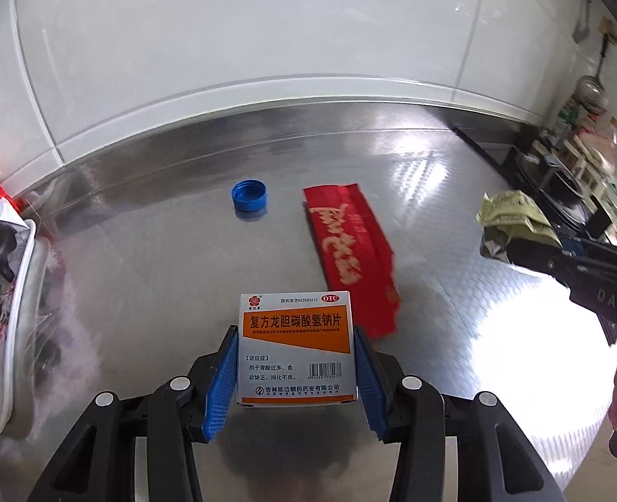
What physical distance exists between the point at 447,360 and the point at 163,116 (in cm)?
34.5

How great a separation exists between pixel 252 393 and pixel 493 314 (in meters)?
0.203

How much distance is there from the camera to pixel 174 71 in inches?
7.78

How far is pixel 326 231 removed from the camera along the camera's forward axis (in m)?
0.204

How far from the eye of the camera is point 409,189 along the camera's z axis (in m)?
0.268

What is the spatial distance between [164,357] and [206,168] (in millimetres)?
198

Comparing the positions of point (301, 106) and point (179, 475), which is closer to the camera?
point (179, 475)

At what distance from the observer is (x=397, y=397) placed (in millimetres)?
71

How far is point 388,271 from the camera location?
182 millimetres

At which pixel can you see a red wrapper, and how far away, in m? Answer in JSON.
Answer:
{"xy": [350, 253], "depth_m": 0.192}

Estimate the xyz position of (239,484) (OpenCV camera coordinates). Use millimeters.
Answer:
(-38, 134, 106)

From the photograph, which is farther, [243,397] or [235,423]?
[235,423]

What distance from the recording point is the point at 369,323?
0.541 feet

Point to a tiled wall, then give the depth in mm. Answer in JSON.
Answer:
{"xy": [254, 44], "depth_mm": 210}

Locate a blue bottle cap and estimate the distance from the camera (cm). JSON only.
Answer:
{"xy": [249, 195], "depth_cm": 23.5}

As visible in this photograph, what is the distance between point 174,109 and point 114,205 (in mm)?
121

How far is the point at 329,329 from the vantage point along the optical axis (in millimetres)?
106

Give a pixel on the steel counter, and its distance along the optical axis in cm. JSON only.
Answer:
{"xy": [146, 262], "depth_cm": 19.0}

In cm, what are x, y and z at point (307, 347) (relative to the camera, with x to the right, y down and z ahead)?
(0.0, 3.8, 10.1)

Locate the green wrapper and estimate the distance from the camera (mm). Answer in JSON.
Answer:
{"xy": [511, 219], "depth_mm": 128}

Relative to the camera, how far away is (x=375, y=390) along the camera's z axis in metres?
0.075

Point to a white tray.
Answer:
(19, 310)

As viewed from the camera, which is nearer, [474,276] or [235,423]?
[235,423]
